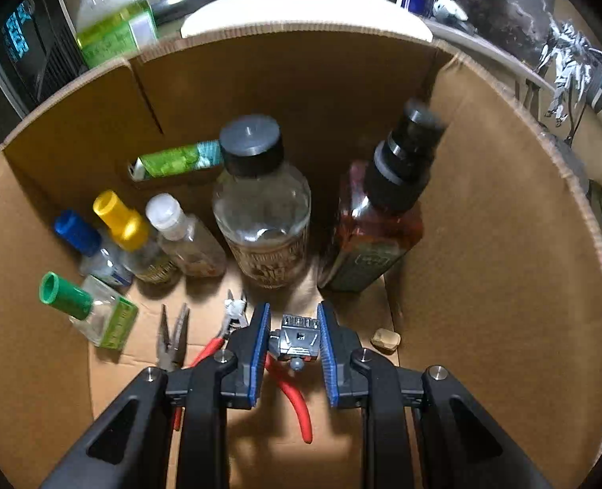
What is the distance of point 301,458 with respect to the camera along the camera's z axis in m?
0.128

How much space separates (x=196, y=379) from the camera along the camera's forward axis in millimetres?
67

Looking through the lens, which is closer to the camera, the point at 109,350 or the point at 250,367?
the point at 250,367

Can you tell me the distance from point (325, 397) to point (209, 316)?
105 mm

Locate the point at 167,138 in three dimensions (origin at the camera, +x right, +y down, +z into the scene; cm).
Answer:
(-8.3, -6.7, 12.7)

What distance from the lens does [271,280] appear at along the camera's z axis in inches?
6.39

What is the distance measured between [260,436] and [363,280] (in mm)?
136

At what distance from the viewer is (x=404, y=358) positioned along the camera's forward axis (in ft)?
0.499

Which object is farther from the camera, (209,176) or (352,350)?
(209,176)

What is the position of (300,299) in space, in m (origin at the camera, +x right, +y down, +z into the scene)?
(0.000, 0.041, 0.180)

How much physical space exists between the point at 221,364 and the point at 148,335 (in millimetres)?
134

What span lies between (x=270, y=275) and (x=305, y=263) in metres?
0.046

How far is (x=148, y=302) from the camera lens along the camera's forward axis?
174 mm

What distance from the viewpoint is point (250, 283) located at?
0.185 meters

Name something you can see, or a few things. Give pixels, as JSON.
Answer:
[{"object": "cardboard box", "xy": [493, 259]}]

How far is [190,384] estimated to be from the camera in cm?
6.4

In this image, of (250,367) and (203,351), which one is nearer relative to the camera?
(250,367)

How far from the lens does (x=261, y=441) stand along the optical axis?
0.134 m
